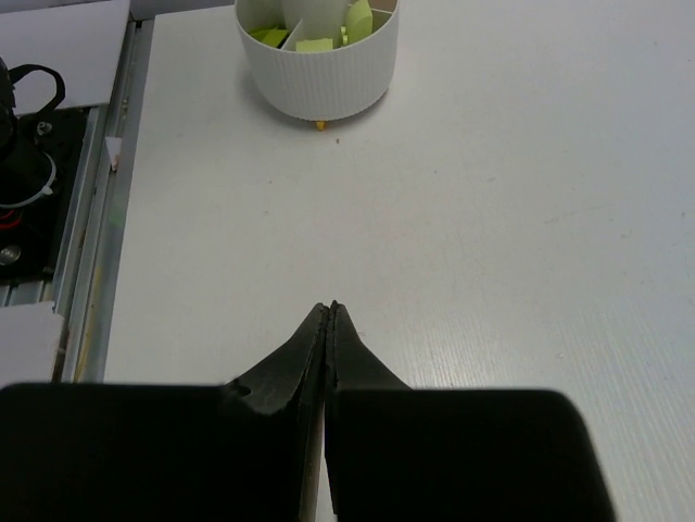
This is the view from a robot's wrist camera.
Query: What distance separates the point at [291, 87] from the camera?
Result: Approx. 38.0 cm.
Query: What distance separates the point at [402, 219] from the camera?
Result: Approx. 38.0 cm.
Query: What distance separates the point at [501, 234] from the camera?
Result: Approx. 36.8 cm.
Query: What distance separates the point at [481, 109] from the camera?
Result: Approx. 43.4 cm.
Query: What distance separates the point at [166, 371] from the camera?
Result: Approx. 33.0 cm.
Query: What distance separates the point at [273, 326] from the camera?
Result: Approx. 34.2 cm.
